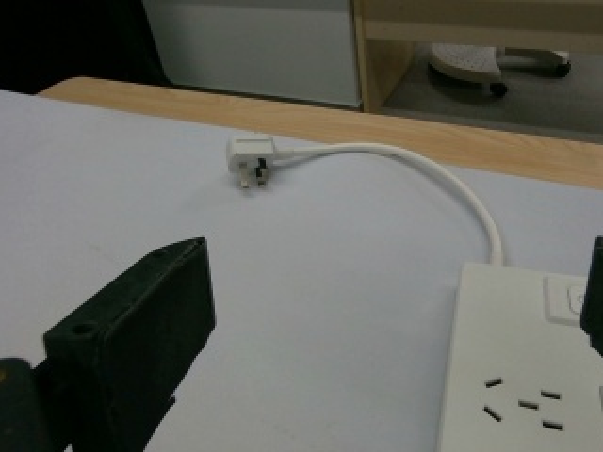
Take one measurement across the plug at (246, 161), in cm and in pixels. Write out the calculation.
Real size ~ 3.5 cm
Edges: (229, 163), (274, 159)
Size in the image = sqrt((274 - 229)**2 + (163 - 159)**2) = 45 px
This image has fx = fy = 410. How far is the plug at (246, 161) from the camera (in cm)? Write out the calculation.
Depth = focal length * real size / size in the image = 410 * 3.5 / 45 = 31.9 cm
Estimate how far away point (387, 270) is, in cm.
25.9
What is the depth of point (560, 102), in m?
1.568
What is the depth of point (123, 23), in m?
1.322
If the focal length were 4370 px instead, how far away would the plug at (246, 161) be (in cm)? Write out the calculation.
Depth = focal length * real size / size in the image = 4370 * 3.5 / 45 = 339.9 cm
